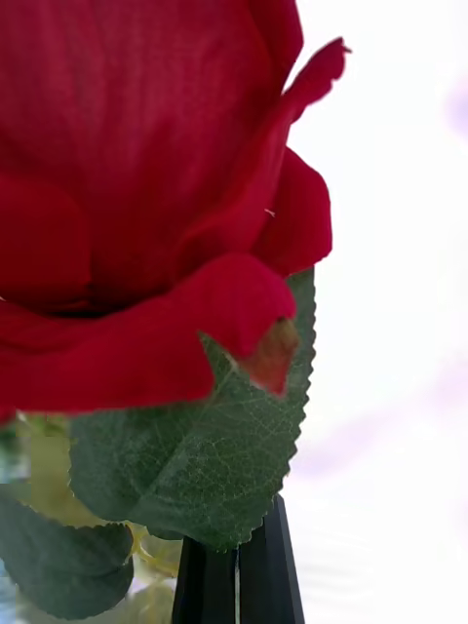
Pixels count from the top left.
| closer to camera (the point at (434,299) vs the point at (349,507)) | The point at (434,299) |
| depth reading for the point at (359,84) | 21.1 cm |
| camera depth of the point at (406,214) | 21.7 cm |
